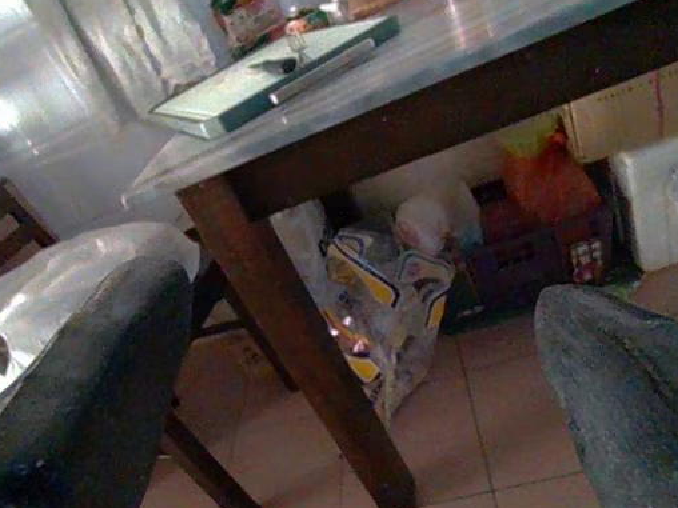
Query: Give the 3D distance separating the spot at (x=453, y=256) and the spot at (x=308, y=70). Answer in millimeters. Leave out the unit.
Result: 633
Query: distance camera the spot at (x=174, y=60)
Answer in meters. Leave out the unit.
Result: 1.104
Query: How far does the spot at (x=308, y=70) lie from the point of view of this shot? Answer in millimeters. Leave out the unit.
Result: 612
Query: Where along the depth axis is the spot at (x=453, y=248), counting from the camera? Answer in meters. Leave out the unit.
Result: 1.156
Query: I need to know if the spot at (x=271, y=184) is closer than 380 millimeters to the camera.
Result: No
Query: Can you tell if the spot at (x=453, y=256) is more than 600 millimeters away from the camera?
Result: Yes
